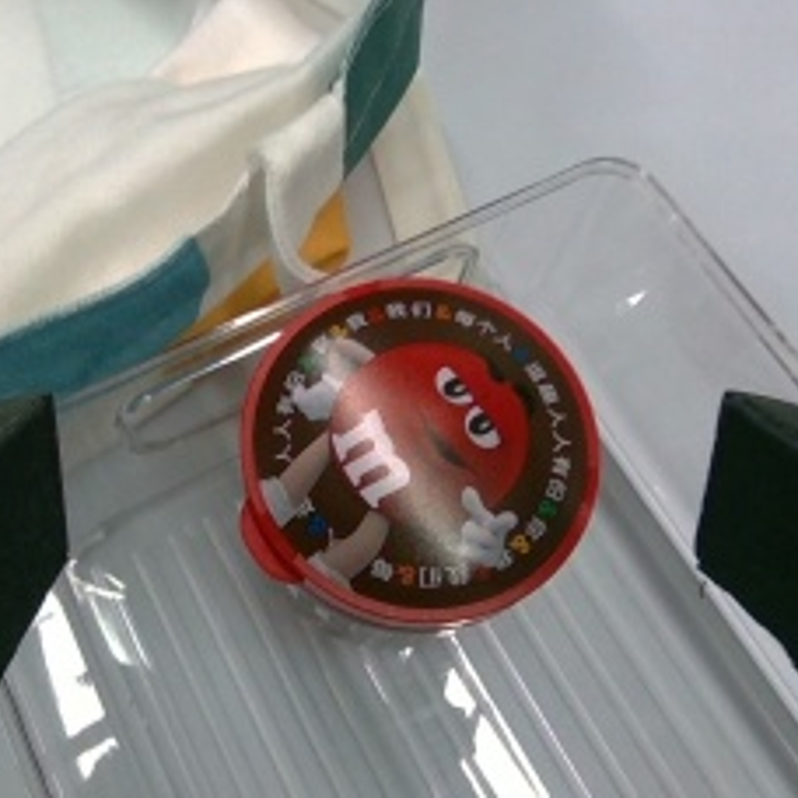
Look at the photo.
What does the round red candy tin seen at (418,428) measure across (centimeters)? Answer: My estimate is 6.2 cm.
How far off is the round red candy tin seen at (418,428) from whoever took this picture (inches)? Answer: 5.2 in or so.
